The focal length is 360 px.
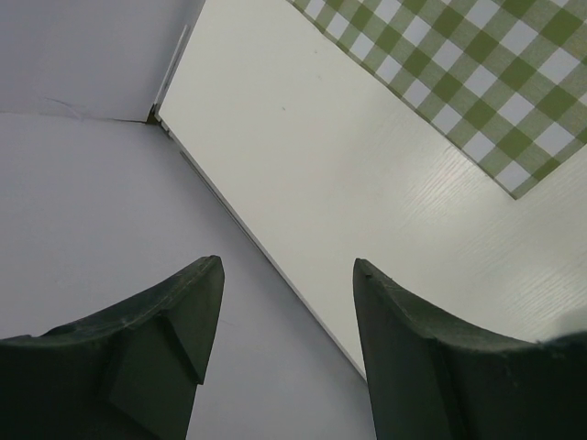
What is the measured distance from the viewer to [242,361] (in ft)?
1.57

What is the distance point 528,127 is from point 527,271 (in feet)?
0.50

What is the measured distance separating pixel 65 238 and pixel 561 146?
1.891 ft

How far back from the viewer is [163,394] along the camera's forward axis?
8.7 cm

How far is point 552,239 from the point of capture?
369 millimetres

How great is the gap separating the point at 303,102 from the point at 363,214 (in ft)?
0.60

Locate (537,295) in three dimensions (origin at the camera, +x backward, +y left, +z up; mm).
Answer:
(-385, -260, -78)

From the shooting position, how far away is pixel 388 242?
18.69 inches

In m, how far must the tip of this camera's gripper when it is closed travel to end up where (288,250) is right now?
0.43

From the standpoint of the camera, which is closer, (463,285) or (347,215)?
(463,285)

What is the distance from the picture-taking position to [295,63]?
0.51 metres

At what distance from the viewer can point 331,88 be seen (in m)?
0.49

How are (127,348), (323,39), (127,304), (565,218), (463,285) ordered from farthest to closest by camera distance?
1. (323,39)
2. (463,285)
3. (565,218)
4. (127,304)
5. (127,348)

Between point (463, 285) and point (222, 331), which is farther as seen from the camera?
point (222, 331)

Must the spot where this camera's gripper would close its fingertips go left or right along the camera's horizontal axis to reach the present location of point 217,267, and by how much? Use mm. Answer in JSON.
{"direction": "left", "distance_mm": 26}

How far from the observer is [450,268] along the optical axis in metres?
0.43

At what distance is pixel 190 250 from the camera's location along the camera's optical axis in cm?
56.6

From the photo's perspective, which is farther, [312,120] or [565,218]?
[312,120]

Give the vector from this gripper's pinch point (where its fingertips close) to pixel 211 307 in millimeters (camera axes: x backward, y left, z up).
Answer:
(20, 26, -14)

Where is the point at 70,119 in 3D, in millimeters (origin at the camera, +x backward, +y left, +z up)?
(-615, 393, 180)

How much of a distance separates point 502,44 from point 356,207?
0.805 ft

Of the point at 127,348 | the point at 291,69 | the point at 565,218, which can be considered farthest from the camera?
the point at 291,69

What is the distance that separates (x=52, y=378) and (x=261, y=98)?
0.55 metres

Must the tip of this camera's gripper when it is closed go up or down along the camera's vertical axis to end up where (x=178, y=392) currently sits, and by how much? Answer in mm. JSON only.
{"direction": "down", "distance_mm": 30}

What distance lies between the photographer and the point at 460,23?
0.39 metres

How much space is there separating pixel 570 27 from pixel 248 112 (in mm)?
415

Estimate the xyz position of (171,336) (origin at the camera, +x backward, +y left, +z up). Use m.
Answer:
(-0.091, 0.032, -0.029)
